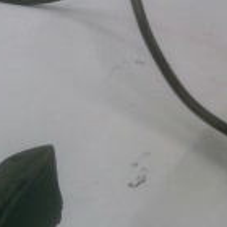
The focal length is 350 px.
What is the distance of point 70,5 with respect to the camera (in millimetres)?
374

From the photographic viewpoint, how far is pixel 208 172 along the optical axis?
21.3 centimetres

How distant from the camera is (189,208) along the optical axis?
0.191 meters

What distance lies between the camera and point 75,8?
0.369m

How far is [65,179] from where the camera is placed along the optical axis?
8.01 inches

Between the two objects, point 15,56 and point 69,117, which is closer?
point 69,117

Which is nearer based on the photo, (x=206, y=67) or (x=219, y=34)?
(x=206, y=67)

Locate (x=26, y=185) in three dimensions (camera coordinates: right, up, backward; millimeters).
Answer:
(-18, -16, -78)

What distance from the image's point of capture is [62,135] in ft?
0.755

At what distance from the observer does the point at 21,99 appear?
254mm

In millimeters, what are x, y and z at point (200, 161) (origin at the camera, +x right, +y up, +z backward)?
(56, -31, -220)

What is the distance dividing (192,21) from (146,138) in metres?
0.194

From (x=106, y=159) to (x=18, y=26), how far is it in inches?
6.80

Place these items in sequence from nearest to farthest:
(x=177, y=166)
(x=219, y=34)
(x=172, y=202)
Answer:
(x=172, y=202)
(x=177, y=166)
(x=219, y=34)

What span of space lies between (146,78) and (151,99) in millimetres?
27

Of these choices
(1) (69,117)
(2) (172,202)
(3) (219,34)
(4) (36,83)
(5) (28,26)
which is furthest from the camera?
(3) (219,34)

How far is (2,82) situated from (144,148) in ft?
0.379

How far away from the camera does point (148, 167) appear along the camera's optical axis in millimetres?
213

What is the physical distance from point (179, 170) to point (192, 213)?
0.102 ft

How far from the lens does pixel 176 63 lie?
1.011 feet

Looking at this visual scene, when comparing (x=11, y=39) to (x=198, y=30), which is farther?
(x=198, y=30)

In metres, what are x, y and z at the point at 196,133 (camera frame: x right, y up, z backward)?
(0.058, -0.014, -0.240)

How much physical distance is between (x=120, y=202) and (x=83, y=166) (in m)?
0.033
